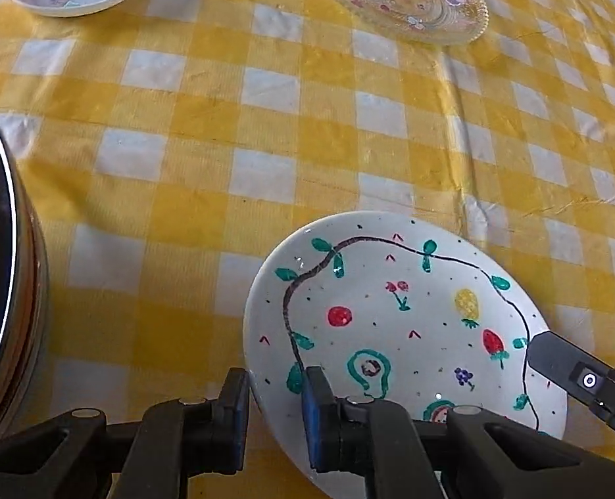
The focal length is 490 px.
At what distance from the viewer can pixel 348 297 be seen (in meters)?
0.192

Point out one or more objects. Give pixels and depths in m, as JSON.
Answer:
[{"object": "painted plate", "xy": [398, 324], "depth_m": 0.195}, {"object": "yellow checked tablecloth", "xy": [279, 102], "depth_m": 0.246}]

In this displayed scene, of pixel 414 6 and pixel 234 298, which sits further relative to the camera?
pixel 414 6

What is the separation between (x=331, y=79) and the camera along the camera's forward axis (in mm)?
263

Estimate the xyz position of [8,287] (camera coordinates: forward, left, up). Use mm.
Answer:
(90, 63, -8)

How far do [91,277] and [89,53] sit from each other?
12.5 centimetres

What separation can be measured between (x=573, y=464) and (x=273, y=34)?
26.1 centimetres

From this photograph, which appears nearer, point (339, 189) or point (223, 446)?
point (223, 446)

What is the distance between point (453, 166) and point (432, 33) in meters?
0.102

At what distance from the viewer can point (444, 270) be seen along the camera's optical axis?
0.684ft

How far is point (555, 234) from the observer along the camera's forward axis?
271 mm

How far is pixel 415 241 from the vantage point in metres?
0.209

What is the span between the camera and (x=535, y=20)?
1.233 ft

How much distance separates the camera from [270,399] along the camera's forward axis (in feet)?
0.523

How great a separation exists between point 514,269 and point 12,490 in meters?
0.249

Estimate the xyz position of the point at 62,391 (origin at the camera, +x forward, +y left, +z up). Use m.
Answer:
(0.163, 0.092, -0.054)

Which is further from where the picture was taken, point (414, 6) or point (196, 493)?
point (414, 6)

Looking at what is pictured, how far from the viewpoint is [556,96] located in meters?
0.332
